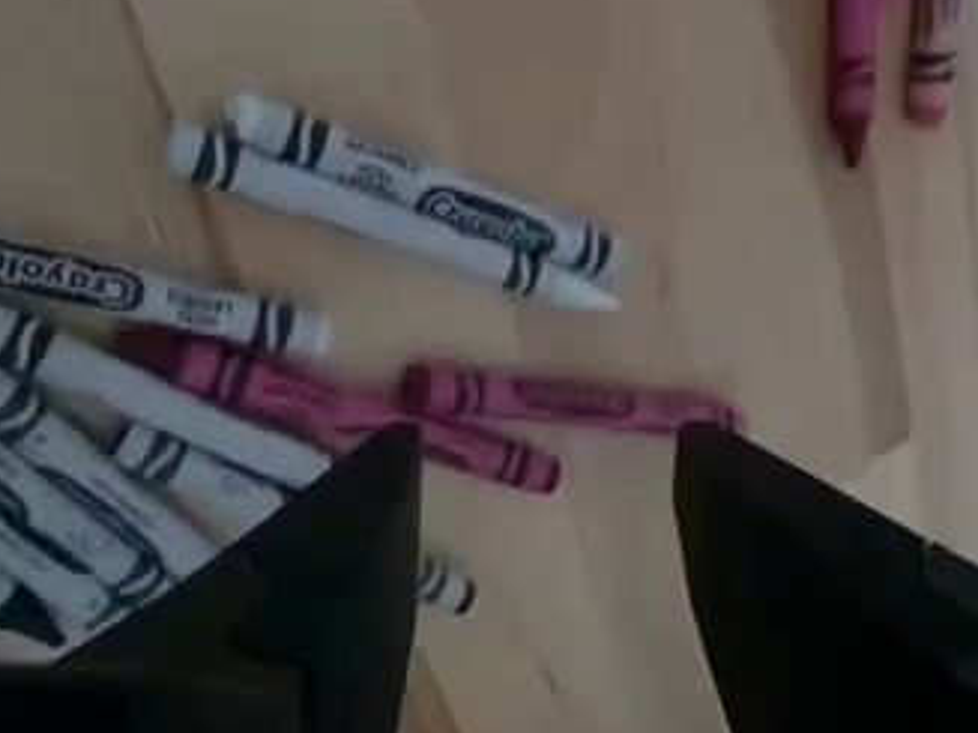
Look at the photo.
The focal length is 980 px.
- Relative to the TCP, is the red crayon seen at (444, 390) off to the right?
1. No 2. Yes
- 1. No
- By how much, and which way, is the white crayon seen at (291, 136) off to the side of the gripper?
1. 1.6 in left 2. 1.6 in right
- 1. 1.6 in left
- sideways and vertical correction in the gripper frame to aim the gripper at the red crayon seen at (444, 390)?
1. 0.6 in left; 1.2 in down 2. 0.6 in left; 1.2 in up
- 1. 0.6 in left; 1.2 in down
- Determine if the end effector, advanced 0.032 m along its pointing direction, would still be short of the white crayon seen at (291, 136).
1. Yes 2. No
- 1. Yes
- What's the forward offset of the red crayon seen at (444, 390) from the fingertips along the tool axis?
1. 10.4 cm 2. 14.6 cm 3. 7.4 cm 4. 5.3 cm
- 3. 7.4 cm
